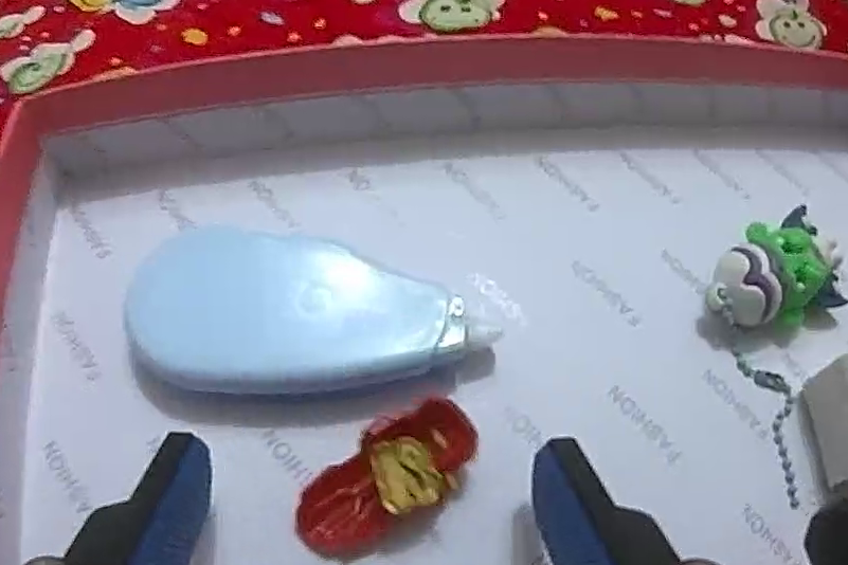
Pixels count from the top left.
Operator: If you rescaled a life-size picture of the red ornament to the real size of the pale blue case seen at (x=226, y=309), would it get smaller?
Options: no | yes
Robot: no
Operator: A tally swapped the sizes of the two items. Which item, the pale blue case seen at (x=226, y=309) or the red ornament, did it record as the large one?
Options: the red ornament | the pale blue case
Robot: the red ornament
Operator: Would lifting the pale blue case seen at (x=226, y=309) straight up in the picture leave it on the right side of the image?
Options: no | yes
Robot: no
